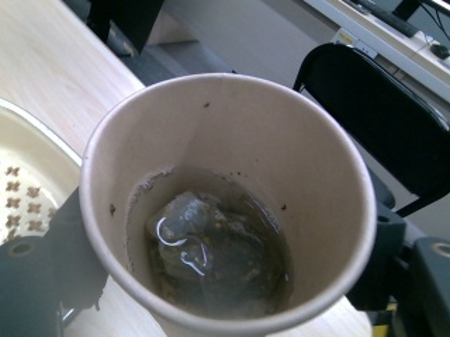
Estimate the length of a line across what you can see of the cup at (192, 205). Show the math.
True size ≈ 6.6 cm
Edges: (82, 205), (373, 205)
Apparent size = 373 - 82 = 291 px
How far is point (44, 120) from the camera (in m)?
0.352
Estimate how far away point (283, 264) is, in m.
0.106
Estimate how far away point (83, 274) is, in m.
0.073
